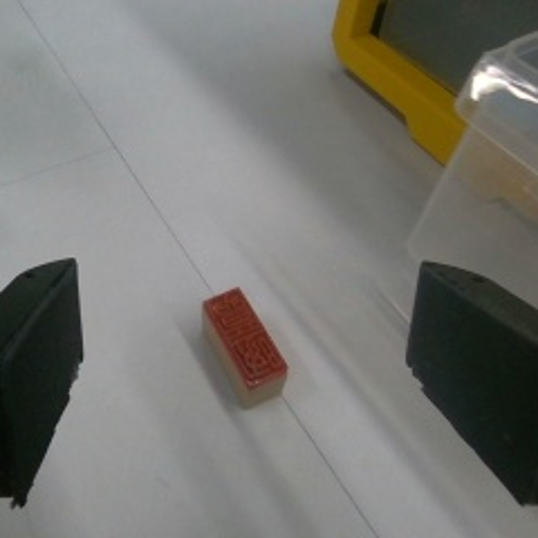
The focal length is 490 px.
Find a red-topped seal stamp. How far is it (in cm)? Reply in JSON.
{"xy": [243, 346], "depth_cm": 16.1}
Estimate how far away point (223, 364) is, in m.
0.179
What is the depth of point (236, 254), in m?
0.213
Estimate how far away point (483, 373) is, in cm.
8.1
